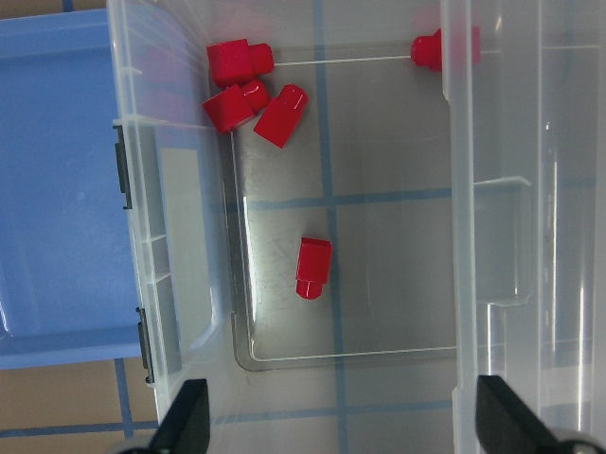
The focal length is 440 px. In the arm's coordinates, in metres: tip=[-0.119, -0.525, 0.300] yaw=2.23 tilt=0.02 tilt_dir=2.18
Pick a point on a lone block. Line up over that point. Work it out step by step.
Lone block: at (312, 269)
Going straight down, the gripper lands at: (314, 258)
Gap right in the picture ≈ -0.002 m
Gap up in the picture ≈ -0.010 m
Picture right, in the arm's axes = (cos(yaw), sin(yaw)) = (cos(2.23), sin(2.23)) = (-0.612, 0.790)
Picture up, in the arm's axes = (-sin(yaw), cos(yaw)) = (-0.790, -0.612)
Move = gap right · picture right + gap up · picture up = -0.002 · (-0.612, 0.790) + (-0.010) · (-0.790, -0.612) = (0.009, 0.005) m
Target = tip + move = (-0.119, -0.525) + (0.009, 0.005) = (-0.110, -0.520) m
Length of the move = √(0.009² + 0.005²) = 0.010 m
Lined up before moving (within 0.02 m)? 0.010 < 0.02, so yes
